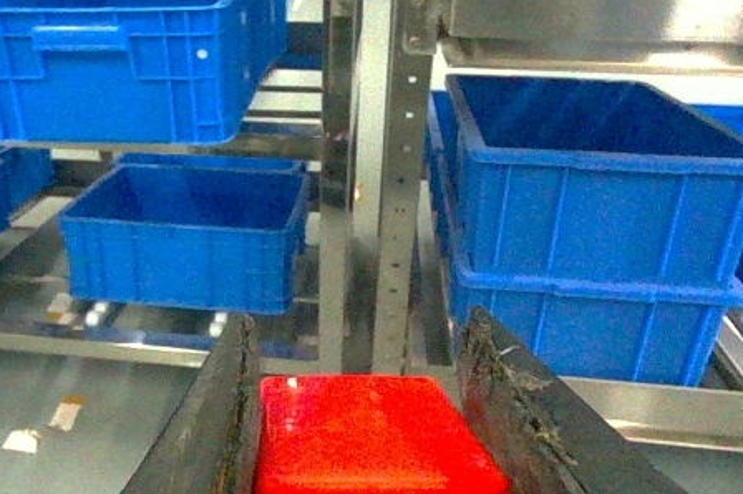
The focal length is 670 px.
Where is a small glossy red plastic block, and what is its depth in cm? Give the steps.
Pixel: (372, 473)
Opposite edges: (256, 478), (506, 478)
Size in pixels = 506 - 256 = 250 px
Physical size ~ 2.9 cm
Distance from the camera = focal length * physical size / size in pixels = 670 * 2.9 / 250 = 7.8 cm
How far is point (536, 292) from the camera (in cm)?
86.6
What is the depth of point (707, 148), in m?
0.912
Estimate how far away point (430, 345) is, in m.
1.053
